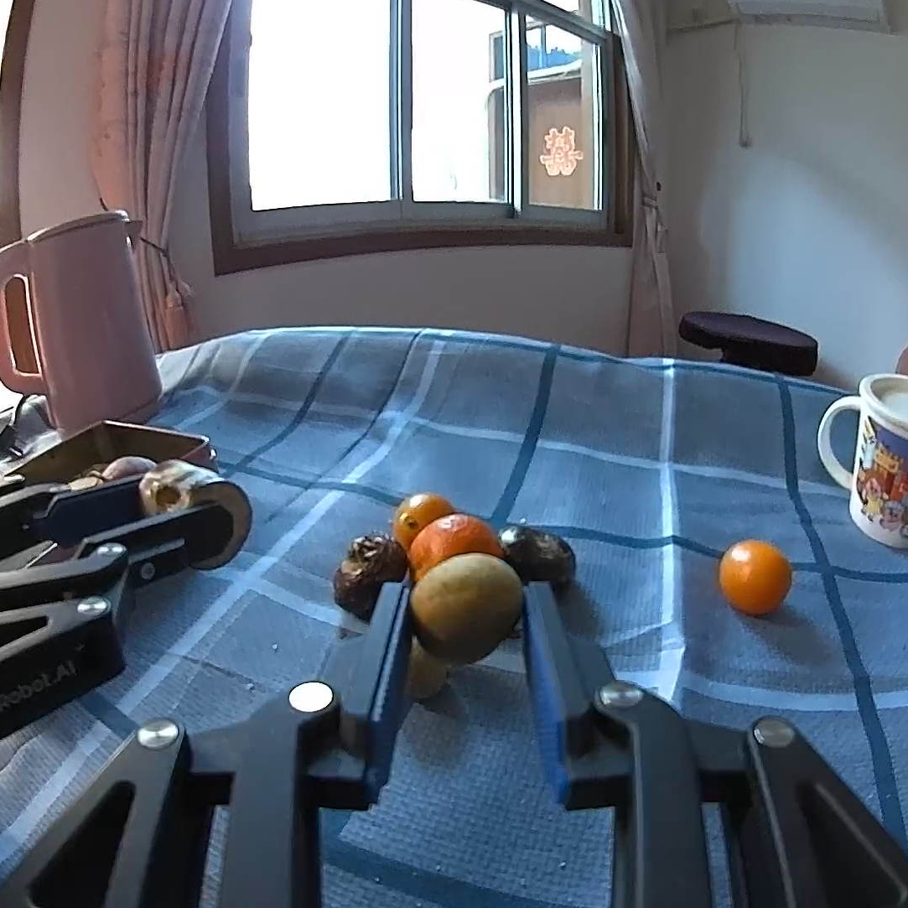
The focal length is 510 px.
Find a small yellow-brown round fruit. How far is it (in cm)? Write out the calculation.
Location: (469, 600)
Edge pixels: (423, 648), (507, 564)
Span in the image = √((507 − 423)² + (648 − 564)²) = 119 px
Physical span ≈ 2.6 cm
Distance from the camera = focal length × physical span / span in the image = 510 × 2.6 / 119 = 11.1 cm
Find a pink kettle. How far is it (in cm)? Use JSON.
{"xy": [64, 294], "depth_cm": 37.6}
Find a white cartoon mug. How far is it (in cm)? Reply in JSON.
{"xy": [884, 510], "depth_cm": 25.6}
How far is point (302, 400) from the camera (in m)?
0.457
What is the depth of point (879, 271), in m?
1.569
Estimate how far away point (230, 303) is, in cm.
116.8
